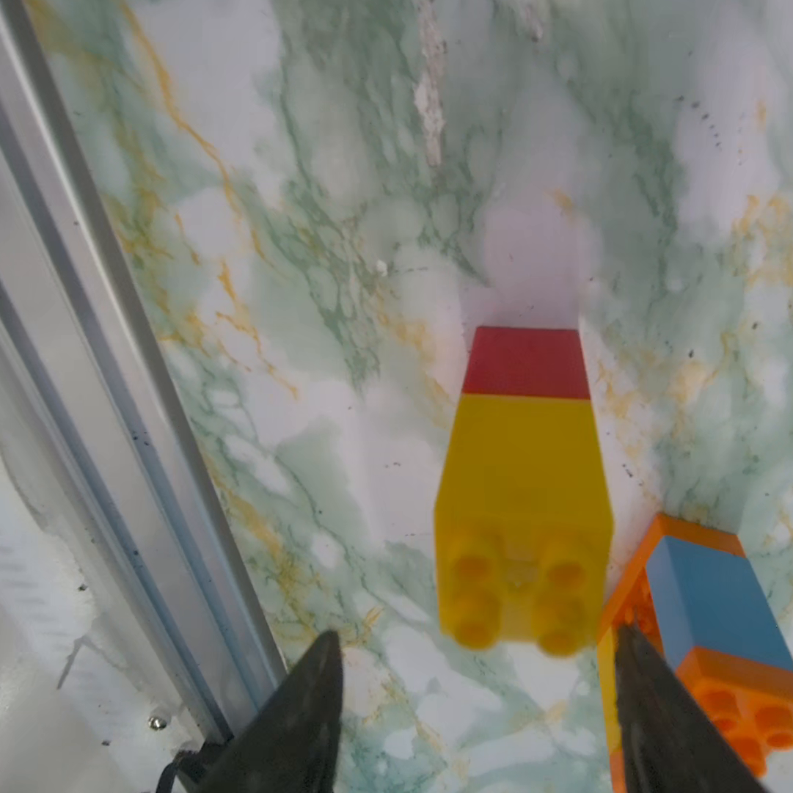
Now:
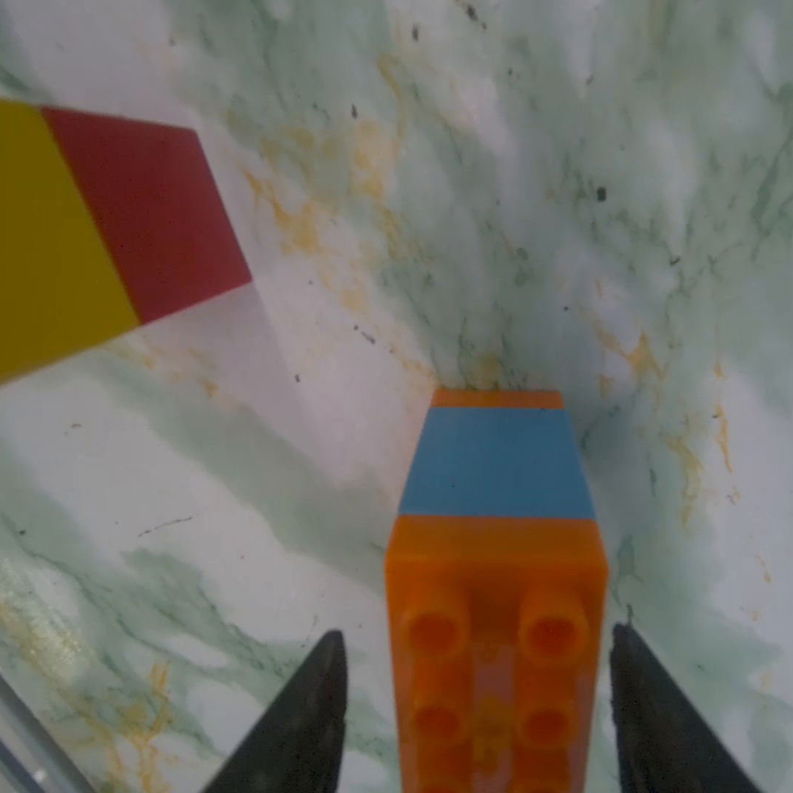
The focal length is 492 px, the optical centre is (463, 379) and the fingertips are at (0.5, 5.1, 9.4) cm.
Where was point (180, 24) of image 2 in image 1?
[602, 272]
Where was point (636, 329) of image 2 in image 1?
out of view
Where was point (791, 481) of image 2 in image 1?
out of view
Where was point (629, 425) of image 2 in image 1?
[771, 564]
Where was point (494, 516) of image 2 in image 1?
[740, 663]
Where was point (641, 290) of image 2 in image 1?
out of view
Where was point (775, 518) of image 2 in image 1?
out of view
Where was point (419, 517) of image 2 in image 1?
[705, 649]
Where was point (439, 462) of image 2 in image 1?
[693, 603]
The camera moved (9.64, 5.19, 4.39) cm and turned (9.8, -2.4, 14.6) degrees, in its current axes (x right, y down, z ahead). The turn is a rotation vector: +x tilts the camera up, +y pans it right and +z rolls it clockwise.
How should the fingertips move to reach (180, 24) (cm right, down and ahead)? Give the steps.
Same point in image 1: (602, 272)
Lens distortion: small
Without the rotation = (602, 272) rotated by (-9.8, 2.4, -14.6) degrees = (600, 323)
Disparity in x = 600 - 180 = 420 px
Pixels from centre = 600 - 463 = 137 px
Depth = (focal length * move right - pixels from centre * move ahead) / disparity = (492 * 9.64 - 137 * 4.39) / 420 = (4742.88 - 601.43) / 420 = 4141.45 / 420 = 9.9 cm
Right of the camera: about -5.7 cm
Down from the camera: about -6.7 cm
Offset = (right, down, depth) - fingertips = (-5.7, -6.7, 9.9) - (0.5, 5.1, 9.4) = (-6.2, -11.8, 0.5) cm
Between the fingers? no
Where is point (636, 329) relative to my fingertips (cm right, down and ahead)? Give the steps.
Same point in image 1: out of view, so can't triangulate
Depth by eye: about 11.5 cm
Right of the camera = (x - centre x) * depth / focal length = (636 - 463) * 11.5 / 492 = 4.0 cm
Down from the camera = (y - centre y) * depth / focal length = (329 - 379) * 11.5 / 492 = -1.2 cm
Offset = (right, down, depth) - fingertips = (4.0, -1.2, 11.5) - (0.5, 5.1, 9.4) = (3.5, -6.3, 2.1) cm
Between the fingers? no
